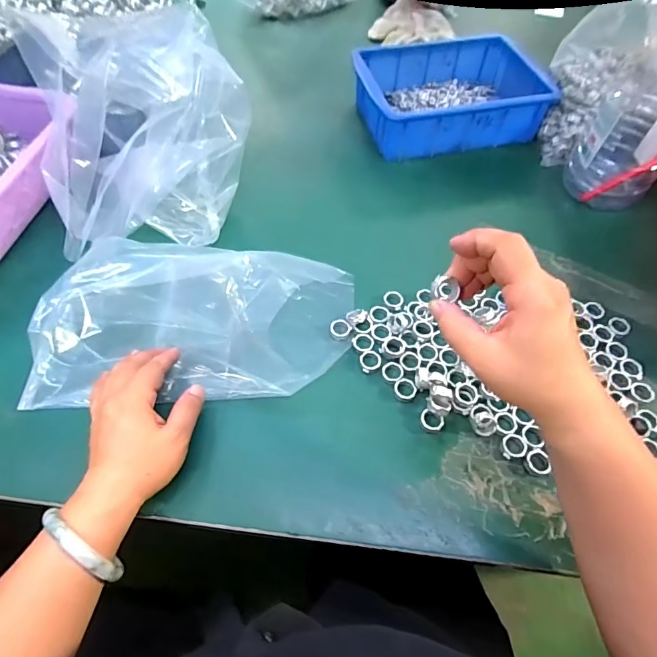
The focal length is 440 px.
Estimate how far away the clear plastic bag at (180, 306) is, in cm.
42.1
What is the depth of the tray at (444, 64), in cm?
62.2
